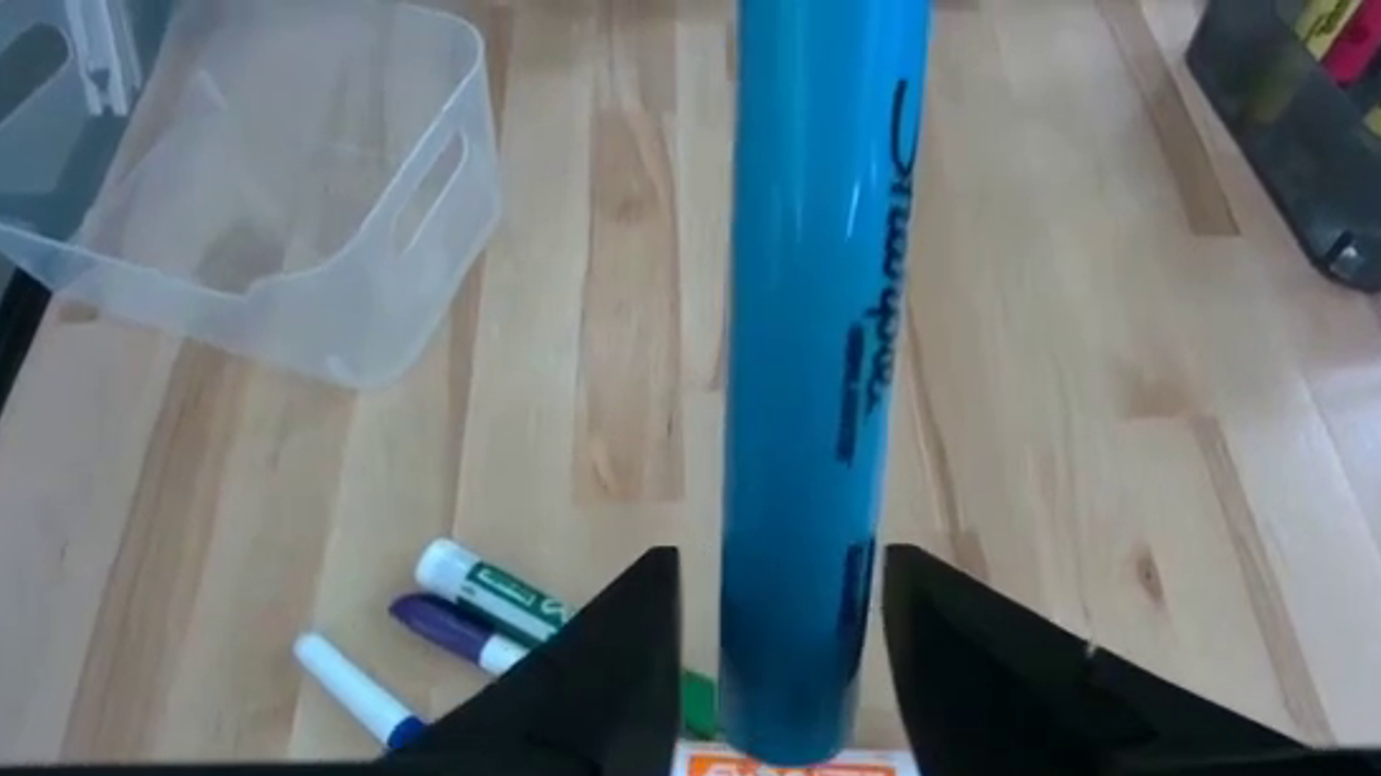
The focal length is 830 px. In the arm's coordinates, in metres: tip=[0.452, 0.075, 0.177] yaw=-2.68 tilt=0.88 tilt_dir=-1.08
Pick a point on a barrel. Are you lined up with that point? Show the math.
Barrel: at (818, 380)
Going straight down, the gripper lands at: (799, 588)
Offset right in the image ~ 0.001 m
Offset up in the image ~ 0.006 m
Image right, in the arm's axes = (cos(yaw), sin(yaw)) = (cos(-2.68), sin(-2.68)) = (-0.895, -0.445)
Image up, in the arm's axes = (-sin(yaw), cos(yaw)) = (0.445, -0.895)
Move = offset right * image right + offset up * image up = 0.001 * (-0.895, -0.445) + 0.006 * (0.445, -0.895) = (0.002, -0.006) m
Target = tip + move = (0.452, 0.075) + (0.002, -0.006) = (0.454, 0.069) m
Length of the move = sqrt(0.002**2 + (-0.006)**2) = 0.006 m
Lined up (within 0.02 m)? 0.006 < 0.02, so yes
